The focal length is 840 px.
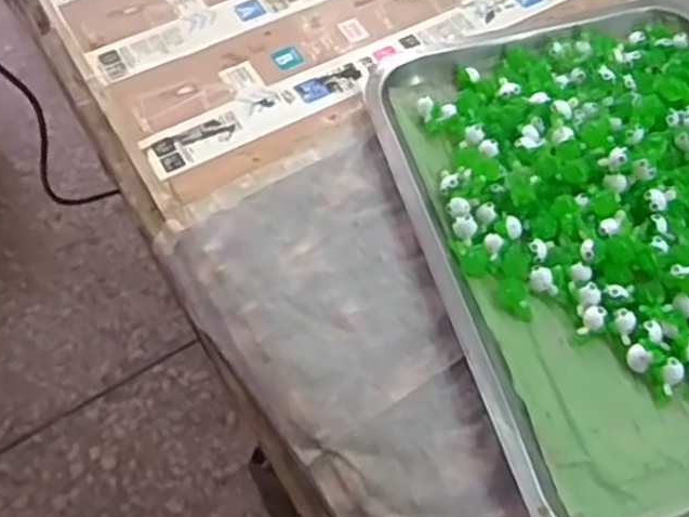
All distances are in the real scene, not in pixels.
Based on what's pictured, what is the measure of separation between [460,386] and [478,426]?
2.3 centimetres

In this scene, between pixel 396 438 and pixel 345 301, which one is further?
pixel 345 301

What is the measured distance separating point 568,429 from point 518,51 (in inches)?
10.53

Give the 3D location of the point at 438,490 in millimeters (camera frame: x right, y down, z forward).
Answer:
(49, 114, 430)

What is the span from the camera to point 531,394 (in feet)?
1.488

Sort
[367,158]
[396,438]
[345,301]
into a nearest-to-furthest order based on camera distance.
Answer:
[396,438] → [345,301] → [367,158]

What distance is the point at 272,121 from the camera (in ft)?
1.837

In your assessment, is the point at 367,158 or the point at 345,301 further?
the point at 367,158

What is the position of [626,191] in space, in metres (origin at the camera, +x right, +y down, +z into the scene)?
(0.175, -0.041, 0.499)

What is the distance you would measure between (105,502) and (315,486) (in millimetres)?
794

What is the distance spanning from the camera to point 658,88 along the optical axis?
53.7 cm

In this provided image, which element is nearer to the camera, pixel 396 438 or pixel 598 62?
pixel 396 438

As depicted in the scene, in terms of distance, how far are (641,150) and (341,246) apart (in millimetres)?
197

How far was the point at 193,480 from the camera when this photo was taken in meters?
1.160

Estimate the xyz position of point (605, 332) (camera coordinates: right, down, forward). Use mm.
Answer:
(147, 41, 464)

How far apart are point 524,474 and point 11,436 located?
3.192 ft

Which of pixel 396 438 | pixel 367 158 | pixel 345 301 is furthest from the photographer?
pixel 367 158

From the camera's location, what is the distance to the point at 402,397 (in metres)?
0.455

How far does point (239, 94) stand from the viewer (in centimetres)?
57.2

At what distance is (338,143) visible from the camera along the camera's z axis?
1.806 feet

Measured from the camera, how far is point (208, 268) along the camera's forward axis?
0.503m

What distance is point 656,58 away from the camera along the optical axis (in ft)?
1.839

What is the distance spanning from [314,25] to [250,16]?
0.156 feet
